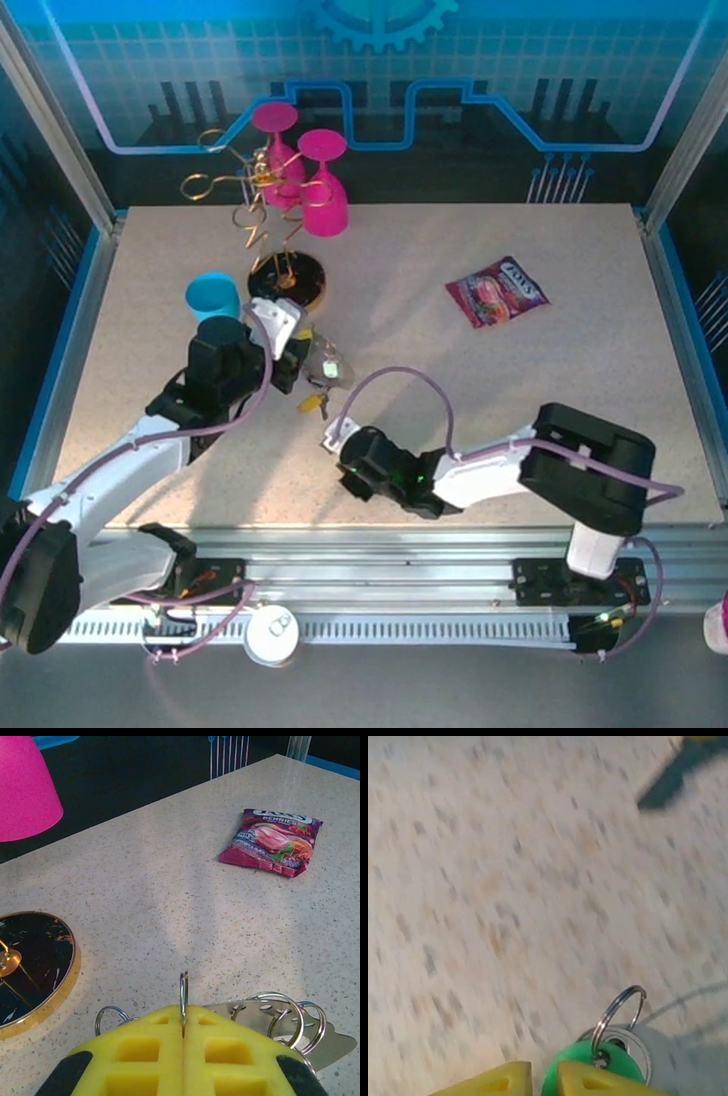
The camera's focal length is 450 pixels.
pixel x=588, y=778 / the green key seen at x=596, y=1061 distance (centimeters): 7.6
the green key seen at x=596, y=1061 distance from lens (centimeters): 9.4
camera depth of pixel x=520, y=839 (centimeters): 11.7
true distance pixel x=522, y=1080 to pixel x=372, y=1087 (centimeters): 3.5
pixel x=444, y=947 depth (from camera) (centimeters): 10.5
pixel x=699, y=922 distance from lens (centimeters): 11.5
